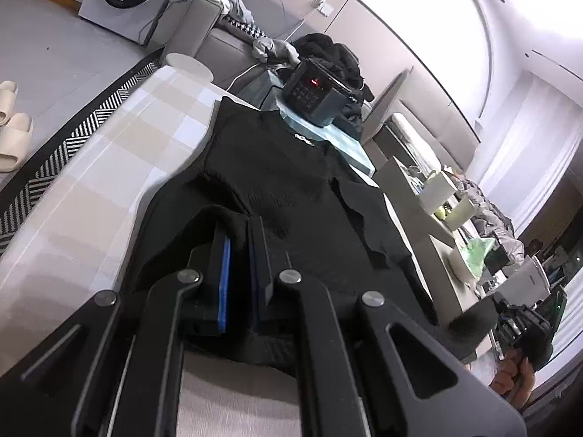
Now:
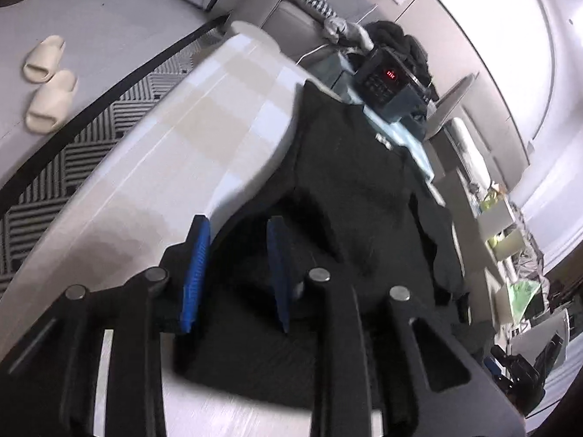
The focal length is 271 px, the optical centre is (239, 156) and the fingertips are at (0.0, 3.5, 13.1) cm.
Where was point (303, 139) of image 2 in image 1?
[216, 141]
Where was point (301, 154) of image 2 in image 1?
[213, 150]
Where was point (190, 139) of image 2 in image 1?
[129, 146]
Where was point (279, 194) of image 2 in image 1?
[192, 175]
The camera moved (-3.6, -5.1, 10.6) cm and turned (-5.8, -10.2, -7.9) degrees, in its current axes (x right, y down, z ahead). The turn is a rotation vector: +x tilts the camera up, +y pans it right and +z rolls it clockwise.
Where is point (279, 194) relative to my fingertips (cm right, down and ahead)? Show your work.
Same point in image 1: (192, 175)
Lens distortion: small
With the camera's turn undone = (192, 175) rotated by (5.8, 10.2, 7.9) degrees = (240, 144)
Disparity in y = 144 − 194 = -50 px
Pixels from centre = 144 − 156 = -12 px
Depth = (focal length × move down − pixels from centre × move ahead) / disparity = (271 × (-5.1) − (-12) × 10.6) / (-50) = (-1382.1 − (-127.2)) / (-50) = -1254.9 / (-50) = 25.1 cm
Right of the camera = (x − centre x) × depth / focal length = (279 − 239) × 25.1 / 271 = 3.7 cm
Down from the camera = (y − centre y) × depth / focal length = (194 − 156) × 25.1 / 271 = 3.5 cm
From the fingertips = (right, down, depth) − fingertips = (3.7, 3.5, 25.1) − (0.0, 3.5, 13.1) = (3.7, 0.0, 12.0) cm
Between the fingers? no
